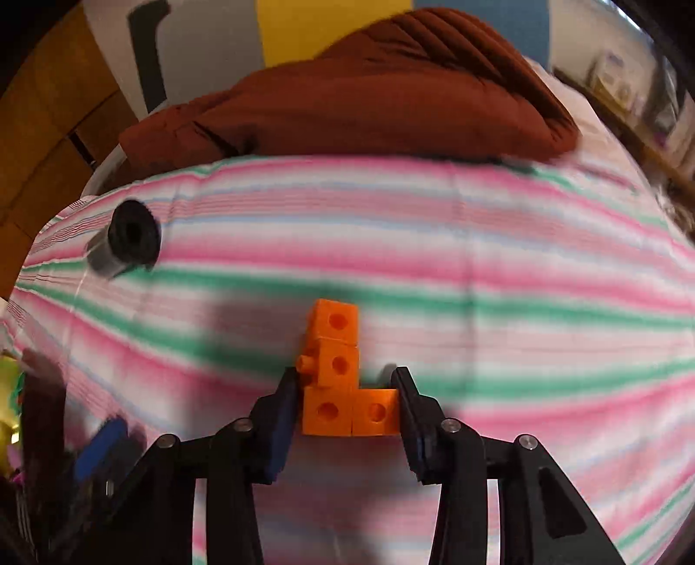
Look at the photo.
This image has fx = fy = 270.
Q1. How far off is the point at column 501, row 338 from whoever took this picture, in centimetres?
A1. around 12.6 cm

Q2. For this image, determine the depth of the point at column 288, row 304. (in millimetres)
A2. around 146 mm

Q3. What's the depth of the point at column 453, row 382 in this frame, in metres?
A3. around 0.120 m

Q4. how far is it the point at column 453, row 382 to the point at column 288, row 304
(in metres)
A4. around 0.097 m

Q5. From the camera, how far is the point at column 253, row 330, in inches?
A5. around 5.5 in

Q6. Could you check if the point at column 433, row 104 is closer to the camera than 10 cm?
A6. no

